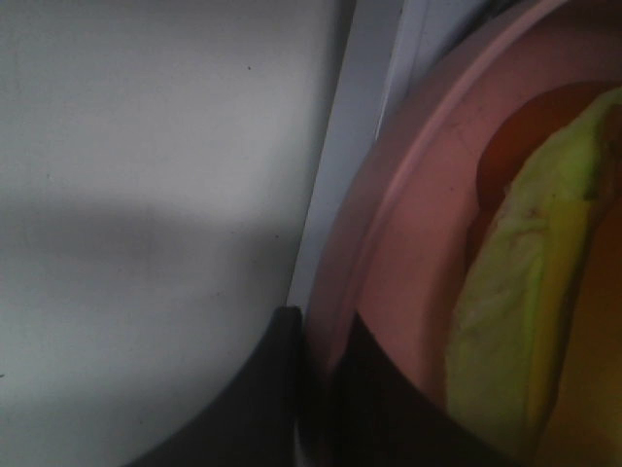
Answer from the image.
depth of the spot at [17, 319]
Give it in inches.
5.9 inches

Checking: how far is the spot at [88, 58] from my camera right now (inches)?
5.9 inches

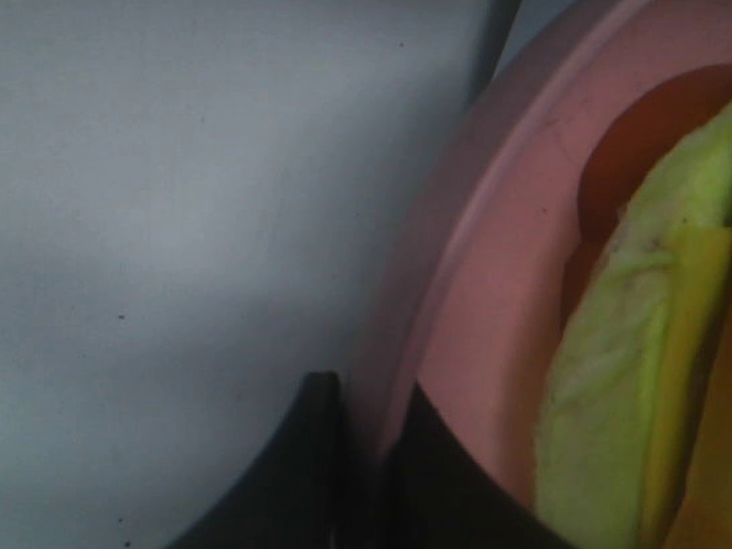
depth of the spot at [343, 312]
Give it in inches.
9.3 inches

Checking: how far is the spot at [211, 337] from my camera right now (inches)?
8.4 inches

